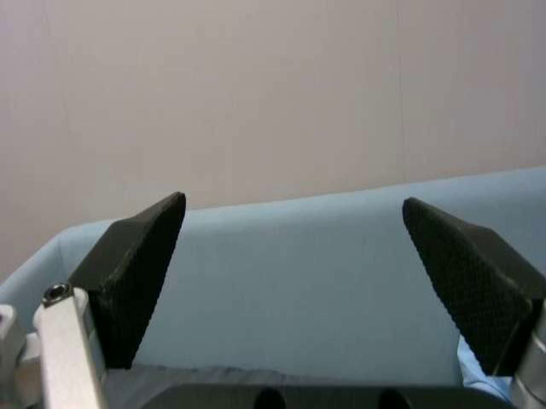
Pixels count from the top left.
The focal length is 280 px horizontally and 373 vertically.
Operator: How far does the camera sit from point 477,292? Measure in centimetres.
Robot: Approx. 8.6 cm
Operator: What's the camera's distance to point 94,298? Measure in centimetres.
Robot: Approx. 7.6 cm
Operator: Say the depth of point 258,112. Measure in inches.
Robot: Approx. 23.8 in
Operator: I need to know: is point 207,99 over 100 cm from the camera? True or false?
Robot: False
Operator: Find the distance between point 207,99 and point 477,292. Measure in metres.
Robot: Approx. 0.623 m
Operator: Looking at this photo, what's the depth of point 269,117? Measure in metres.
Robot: Approx. 0.608 m
